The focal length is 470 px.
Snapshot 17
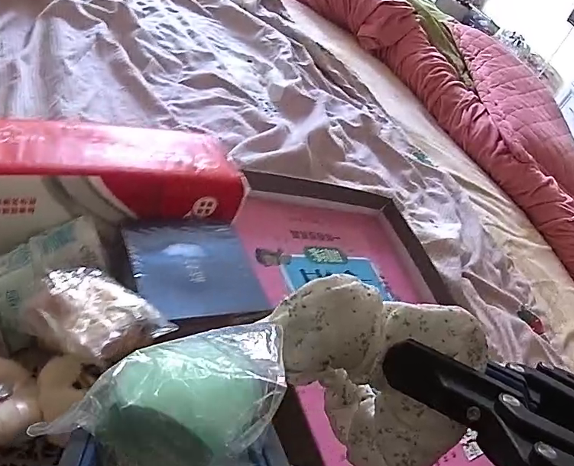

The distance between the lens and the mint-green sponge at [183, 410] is 10.2cm.
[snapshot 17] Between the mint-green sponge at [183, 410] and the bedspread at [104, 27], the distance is 56.3cm.
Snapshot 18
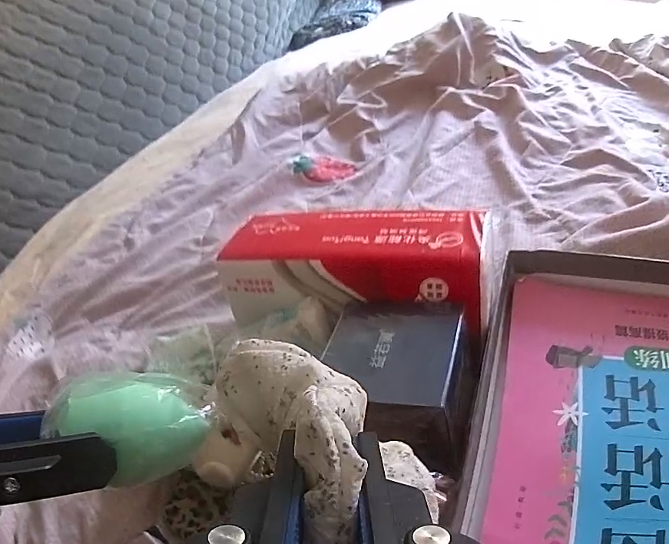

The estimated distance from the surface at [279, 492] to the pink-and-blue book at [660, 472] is 22.6cm.
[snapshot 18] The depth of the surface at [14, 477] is 10.5cm.
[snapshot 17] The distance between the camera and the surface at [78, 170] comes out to 23.9cm.
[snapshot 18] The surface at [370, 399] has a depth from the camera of 22.2cm.
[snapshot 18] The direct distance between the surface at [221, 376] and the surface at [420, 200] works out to 34.3cm.
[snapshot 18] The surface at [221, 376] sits 14.3cm from the camera.
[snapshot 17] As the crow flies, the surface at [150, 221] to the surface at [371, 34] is 102.9cm.
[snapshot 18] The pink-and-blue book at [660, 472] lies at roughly 19.5cm from the camera.
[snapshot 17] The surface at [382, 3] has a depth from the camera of 108.1cm.
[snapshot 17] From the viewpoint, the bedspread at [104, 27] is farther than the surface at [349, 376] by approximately 36.3cm.
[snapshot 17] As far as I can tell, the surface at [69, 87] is 41.2cm from the camera.
